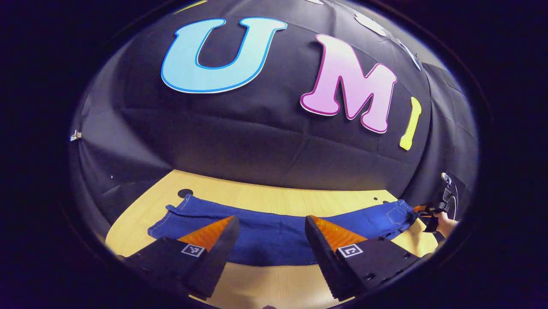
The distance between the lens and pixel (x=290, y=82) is 292 mm.
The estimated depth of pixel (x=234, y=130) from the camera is 353 mm.
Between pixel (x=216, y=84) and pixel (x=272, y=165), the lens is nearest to pixel (x=216, y=84).
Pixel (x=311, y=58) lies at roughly 253 mm from the camera.
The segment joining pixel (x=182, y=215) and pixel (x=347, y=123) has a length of 554 mm.
